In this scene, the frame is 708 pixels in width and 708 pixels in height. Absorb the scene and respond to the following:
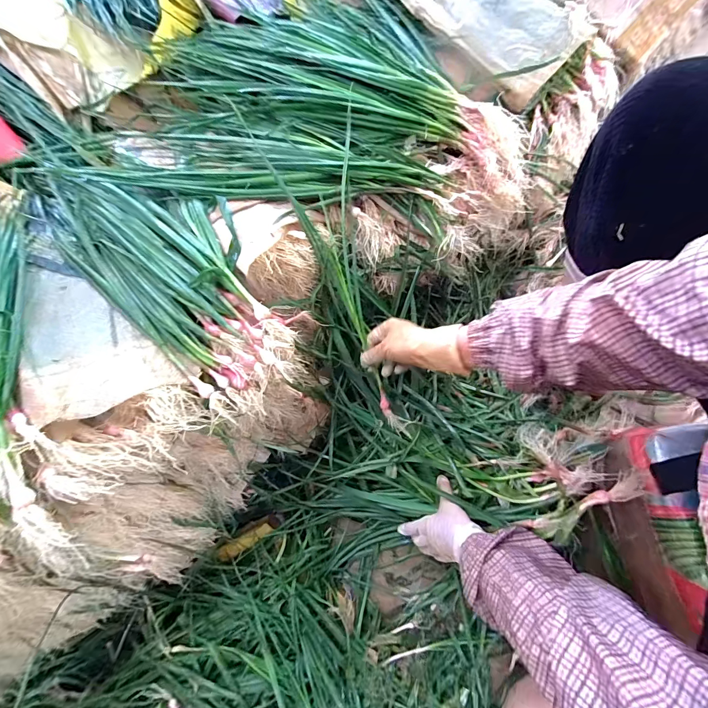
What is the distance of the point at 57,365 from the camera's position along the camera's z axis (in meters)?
0.395

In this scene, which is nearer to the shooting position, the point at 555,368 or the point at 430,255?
the point at 555,368

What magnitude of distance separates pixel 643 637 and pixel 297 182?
63.4cm

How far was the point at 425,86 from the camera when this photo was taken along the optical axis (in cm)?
54.3

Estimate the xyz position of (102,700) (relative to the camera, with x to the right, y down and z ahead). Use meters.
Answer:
(-0.372, 0.512, 0.515)

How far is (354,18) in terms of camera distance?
632 mm

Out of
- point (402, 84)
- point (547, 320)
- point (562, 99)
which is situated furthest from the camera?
point (562, 99)

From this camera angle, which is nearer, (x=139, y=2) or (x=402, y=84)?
(x=402, y=84)

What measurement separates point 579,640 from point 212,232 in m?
0.594

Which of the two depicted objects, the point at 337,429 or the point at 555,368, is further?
the point at 337,429

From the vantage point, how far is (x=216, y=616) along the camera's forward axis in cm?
55.4

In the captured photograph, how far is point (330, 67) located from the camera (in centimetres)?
55.4

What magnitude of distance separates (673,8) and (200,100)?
34.32 inches

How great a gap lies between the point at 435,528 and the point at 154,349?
0.471 m

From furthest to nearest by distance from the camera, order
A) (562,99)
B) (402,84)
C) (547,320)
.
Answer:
(562,99) → (402,84) → (547,320)

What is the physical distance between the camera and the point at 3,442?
35.3 centimetres

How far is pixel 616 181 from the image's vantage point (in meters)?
0.363

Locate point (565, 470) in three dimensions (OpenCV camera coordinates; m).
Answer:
(0.326, 0.180, 0.539)

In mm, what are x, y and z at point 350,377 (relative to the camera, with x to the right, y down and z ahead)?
(-7, 42, 607)

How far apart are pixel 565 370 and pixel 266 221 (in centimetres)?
41.6

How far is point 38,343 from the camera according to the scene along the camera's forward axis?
406mm

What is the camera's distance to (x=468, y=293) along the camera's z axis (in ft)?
2.428

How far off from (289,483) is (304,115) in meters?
0.620
